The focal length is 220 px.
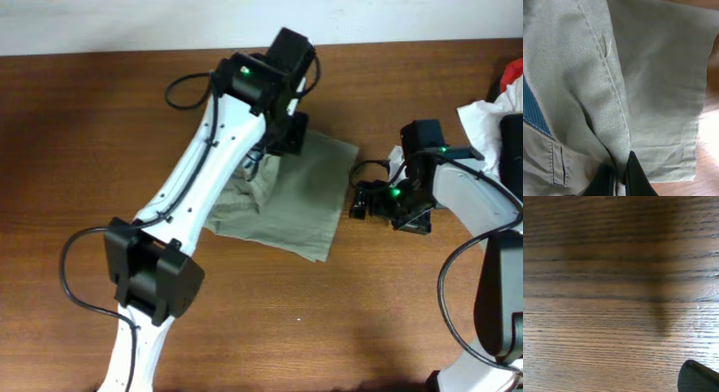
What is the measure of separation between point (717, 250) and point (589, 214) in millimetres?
56

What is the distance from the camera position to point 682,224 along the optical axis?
0.096 metres

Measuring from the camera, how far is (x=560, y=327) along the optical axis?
12.5 cm

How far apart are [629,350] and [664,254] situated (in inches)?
2.21

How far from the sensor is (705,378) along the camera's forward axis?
0.281ft

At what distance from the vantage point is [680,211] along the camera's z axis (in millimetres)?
94

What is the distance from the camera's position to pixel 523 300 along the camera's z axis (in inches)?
4.74

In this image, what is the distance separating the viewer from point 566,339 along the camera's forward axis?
0.420ft

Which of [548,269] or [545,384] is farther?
[545,384]

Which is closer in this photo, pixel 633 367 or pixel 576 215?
pixel 576 215

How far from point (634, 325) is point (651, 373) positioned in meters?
0.032

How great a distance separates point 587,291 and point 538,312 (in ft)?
0.112

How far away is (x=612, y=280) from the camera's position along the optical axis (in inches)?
4.30

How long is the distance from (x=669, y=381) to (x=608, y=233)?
8.8 centimetres

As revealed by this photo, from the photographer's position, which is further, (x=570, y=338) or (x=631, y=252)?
(x=570, y=338)

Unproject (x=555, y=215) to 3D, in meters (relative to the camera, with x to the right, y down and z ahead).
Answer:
(-0.031, -0.037, 0.099)

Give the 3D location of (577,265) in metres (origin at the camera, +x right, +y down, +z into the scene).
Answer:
(-0.022, -0.014, 0.108)

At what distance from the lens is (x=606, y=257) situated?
4.12 inches

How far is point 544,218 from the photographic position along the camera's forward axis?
100 millimetres

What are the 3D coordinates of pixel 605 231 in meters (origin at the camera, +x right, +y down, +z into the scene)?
(-0.007, -0.028, 0.100)

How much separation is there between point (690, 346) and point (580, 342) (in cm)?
5.8

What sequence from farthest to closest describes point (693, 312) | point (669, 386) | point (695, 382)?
point (669, 386), point (693, 312), point (695, 382)

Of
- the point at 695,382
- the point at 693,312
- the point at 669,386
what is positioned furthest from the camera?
the point at 669,386
